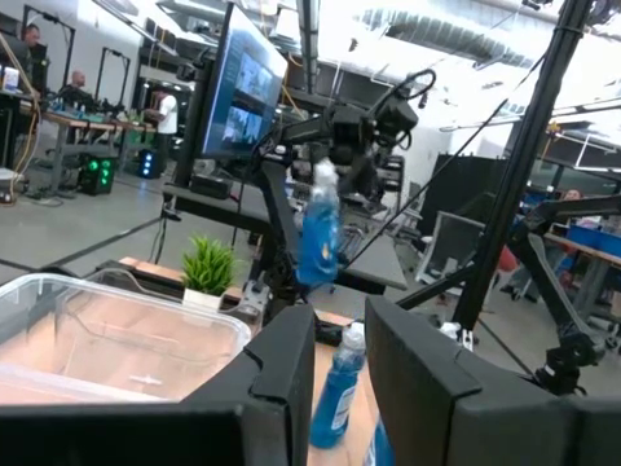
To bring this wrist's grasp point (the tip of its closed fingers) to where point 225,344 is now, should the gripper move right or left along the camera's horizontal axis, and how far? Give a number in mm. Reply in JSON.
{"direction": "left", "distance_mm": 100}

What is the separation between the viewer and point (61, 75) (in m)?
4.90

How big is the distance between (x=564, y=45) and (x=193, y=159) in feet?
3.14

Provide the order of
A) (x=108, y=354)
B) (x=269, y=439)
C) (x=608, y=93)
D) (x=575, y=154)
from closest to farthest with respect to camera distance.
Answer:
(x=269, y=439)
(x=108, y=354)
(x=608, y=93)
(x=575, y=154)

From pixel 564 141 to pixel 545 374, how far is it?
214.44 inches

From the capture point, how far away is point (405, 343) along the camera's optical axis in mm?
77

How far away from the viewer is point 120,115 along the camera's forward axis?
530.3 centimetres

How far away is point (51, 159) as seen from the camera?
15.107 feet

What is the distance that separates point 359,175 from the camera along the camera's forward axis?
647 millimetres

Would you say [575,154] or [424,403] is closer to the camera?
[424,403]

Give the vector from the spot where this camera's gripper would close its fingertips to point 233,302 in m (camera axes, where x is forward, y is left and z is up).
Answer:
(0.800, 0.175, -0.131)

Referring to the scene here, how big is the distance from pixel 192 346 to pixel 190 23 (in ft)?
19.11

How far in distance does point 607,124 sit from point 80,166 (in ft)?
20.85

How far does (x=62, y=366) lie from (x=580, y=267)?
16.352 ft

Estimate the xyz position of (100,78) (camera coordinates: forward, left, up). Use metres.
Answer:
(5.149, 2.644, 1.942)

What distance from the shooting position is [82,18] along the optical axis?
491.4 cm

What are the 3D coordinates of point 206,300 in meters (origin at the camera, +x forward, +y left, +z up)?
(0.767, 0.193, -0.126)

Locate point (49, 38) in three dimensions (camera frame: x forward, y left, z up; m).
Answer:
(4.723, 3.026, 2.259)

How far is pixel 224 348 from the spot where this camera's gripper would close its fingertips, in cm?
38.0

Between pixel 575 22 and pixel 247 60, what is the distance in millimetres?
922

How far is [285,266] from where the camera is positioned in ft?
2.79

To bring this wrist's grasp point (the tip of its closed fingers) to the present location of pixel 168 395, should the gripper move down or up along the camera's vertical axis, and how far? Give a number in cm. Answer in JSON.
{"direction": "down", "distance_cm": 17.5}

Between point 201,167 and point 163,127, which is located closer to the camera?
point 201,167

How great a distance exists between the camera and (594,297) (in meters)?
3.90

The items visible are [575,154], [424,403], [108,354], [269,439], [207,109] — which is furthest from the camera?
[575,154]

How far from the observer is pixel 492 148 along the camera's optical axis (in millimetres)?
5086

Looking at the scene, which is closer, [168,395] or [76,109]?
[168,395]
